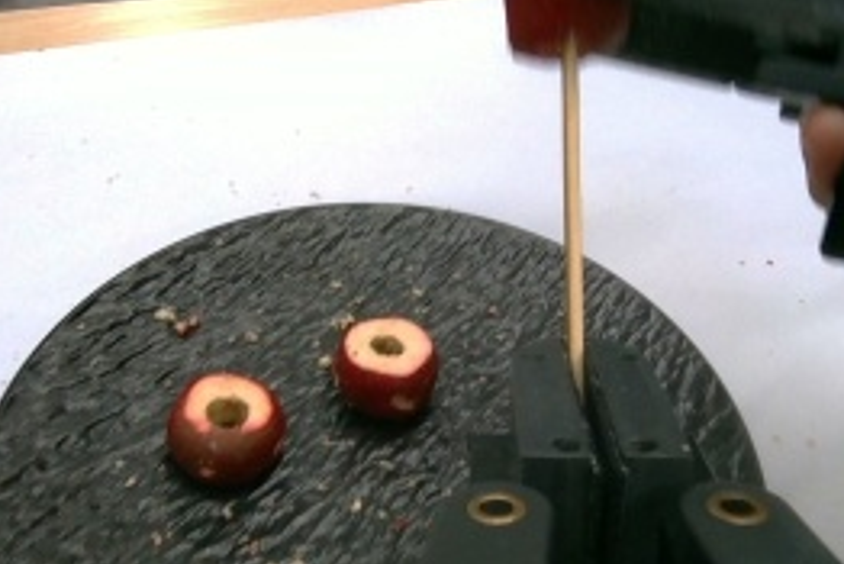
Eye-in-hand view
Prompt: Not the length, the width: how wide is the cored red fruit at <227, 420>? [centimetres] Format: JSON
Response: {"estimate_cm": 2.9}

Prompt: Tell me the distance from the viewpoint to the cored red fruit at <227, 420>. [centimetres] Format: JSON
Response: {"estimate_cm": 18.7}

